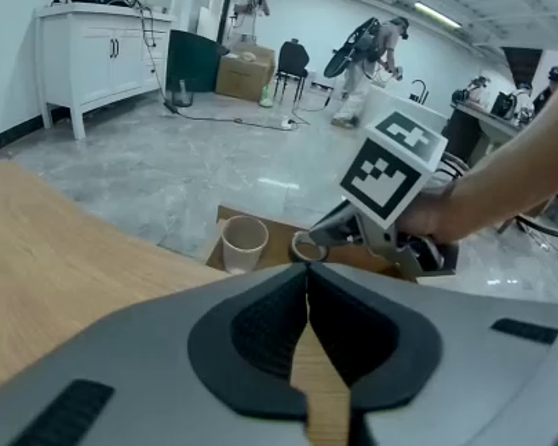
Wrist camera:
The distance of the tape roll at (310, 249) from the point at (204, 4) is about 3994 mm.
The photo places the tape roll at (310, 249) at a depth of 305 mm.
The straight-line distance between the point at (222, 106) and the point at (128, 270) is 2121 mm.
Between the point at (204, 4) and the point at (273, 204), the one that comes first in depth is the point at (273, 204).
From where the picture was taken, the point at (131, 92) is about 1226 mm away.
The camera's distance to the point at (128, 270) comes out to 190 mm.
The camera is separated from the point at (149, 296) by 180 mm.
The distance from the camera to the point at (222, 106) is 1874 mm.
